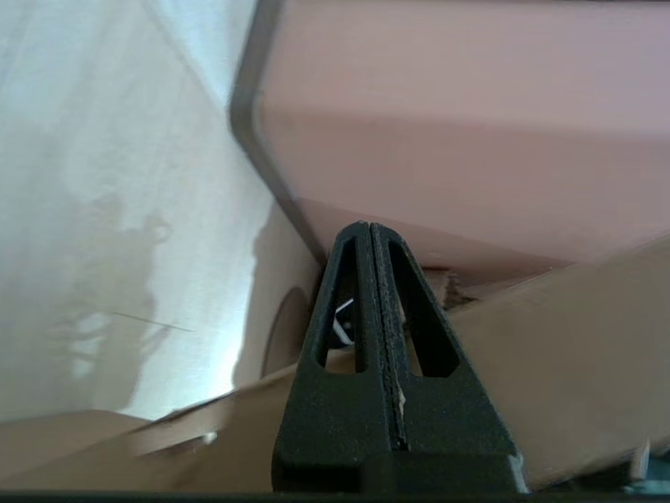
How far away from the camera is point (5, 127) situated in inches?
12.34

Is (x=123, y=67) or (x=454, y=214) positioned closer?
(x=123, y=67)

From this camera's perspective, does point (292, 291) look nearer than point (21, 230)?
No

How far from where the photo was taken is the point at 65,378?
39.5cm

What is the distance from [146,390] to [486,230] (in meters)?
0.608

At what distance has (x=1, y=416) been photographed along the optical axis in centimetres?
33.9

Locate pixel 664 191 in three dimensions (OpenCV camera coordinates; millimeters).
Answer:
(440, -81, 611)

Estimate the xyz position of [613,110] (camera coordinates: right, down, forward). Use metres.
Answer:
(0.325, -0.164, 0.534)

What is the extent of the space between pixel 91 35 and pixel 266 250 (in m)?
0.494

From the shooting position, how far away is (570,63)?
562 millimetres

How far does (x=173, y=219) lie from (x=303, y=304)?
60.1 centimetres

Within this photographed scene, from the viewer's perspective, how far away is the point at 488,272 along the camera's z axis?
1.008 m

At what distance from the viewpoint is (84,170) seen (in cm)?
38.7

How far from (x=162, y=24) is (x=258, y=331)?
1.740ft

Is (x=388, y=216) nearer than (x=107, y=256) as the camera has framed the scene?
No

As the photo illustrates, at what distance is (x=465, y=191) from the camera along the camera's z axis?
716 mm

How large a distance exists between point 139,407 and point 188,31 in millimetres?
432

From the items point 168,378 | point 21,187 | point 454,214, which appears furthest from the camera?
point 454,214

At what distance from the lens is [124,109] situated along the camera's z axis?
42.8 cm

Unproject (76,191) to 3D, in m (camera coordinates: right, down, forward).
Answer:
(-0.219, -0.051, 0.381)

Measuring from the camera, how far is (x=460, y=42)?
0.598 meters

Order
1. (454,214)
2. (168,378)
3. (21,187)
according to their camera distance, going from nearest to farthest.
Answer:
(21,187), (168,378), (454,214)

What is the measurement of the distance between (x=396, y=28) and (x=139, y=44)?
1.129 ft
